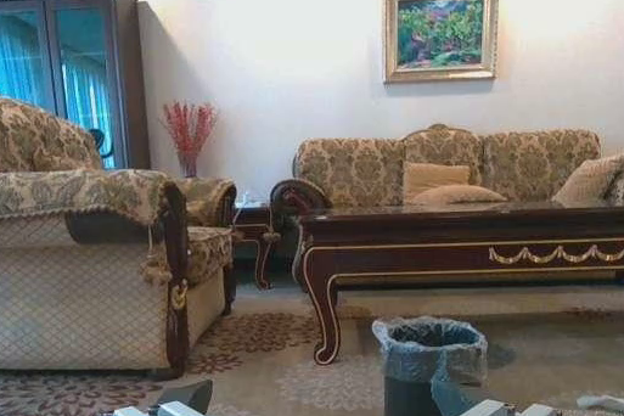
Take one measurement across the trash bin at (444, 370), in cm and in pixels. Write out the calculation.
Actual span ≈ 21.5 cm
Endpoints: (384, 375), (485, 367)
Apparent span = √((485 − 384)² + (375 − 367)²) = 101 px
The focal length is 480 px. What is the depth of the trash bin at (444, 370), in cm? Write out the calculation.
Distance = focal length × actual span ÷ apparent span = 480 × 21.5 ÷ 101 = 102.2 cm
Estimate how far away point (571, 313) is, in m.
2.20
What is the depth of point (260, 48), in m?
3.52
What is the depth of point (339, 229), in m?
1.58
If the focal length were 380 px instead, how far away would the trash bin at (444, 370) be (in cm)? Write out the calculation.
Distance = focal length × actual span ÷ apparent span = 380 × 21.5 ÷ 101 = 80.9 cm
